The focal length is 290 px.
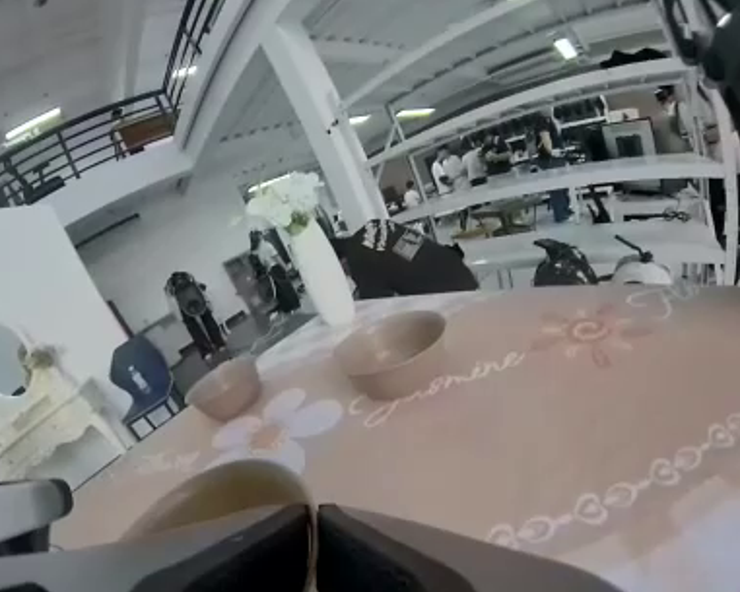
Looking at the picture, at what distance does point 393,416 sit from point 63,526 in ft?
1.665

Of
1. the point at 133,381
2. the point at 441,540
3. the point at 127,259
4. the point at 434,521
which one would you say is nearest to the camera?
the point at 441,540

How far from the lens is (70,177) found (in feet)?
8.371

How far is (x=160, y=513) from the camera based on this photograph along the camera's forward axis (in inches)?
3.67

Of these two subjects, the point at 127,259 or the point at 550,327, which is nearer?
the point at 550,327

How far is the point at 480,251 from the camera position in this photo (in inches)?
85.55

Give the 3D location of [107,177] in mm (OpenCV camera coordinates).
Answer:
(-3127, -1677, 2776)

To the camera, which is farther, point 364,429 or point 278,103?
point 278,103

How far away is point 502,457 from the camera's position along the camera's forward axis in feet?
0.563

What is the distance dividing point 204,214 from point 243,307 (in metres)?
1.773

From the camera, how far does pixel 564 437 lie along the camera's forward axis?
0.551 feet

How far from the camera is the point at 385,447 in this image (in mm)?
214

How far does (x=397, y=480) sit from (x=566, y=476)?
4.32 inches

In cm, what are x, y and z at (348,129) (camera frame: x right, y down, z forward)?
(-11.8, -118.3, 201.8)

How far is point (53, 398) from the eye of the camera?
1221 mm

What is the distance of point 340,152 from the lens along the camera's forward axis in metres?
1.981

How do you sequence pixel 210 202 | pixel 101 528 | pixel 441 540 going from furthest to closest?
pixel 210 202 → pixel 101 528 → pixel 441 540

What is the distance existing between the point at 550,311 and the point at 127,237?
5.164 metres

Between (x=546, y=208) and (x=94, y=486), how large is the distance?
5.158 meters

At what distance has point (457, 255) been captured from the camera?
63.66 inches

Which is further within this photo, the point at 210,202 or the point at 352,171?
the point at 210,202

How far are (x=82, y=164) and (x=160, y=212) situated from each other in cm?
142.7

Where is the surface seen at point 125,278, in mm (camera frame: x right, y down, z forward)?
(-3640, -438, 3570)
